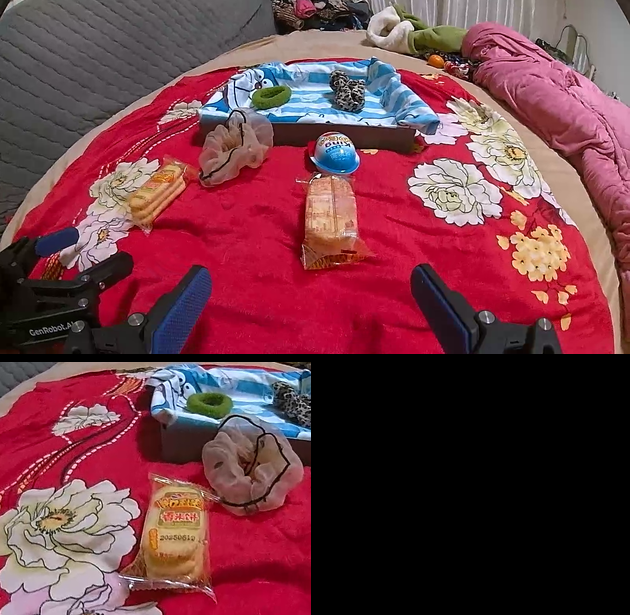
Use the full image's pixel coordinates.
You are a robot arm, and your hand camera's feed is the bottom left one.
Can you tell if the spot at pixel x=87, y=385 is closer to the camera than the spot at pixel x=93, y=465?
nope
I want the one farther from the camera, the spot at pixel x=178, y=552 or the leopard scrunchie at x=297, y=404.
leopard scrunchie at x=297, y=404
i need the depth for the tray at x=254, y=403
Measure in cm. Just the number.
45.3
